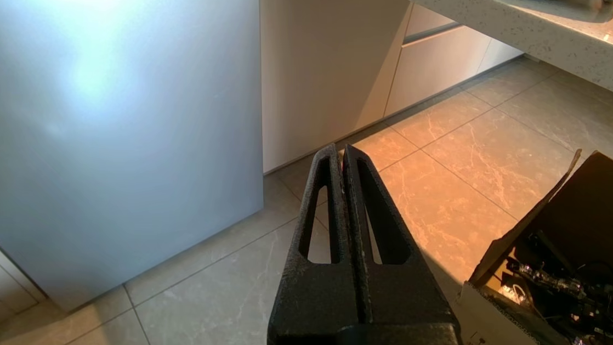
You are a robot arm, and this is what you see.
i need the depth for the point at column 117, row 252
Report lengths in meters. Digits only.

0.899

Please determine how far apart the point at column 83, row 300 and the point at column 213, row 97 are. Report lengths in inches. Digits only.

25.4

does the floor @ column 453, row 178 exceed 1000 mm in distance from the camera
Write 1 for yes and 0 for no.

1

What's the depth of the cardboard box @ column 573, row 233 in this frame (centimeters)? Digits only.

107.7

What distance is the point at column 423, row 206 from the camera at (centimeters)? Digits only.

126.0

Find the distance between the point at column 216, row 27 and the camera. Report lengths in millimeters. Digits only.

697

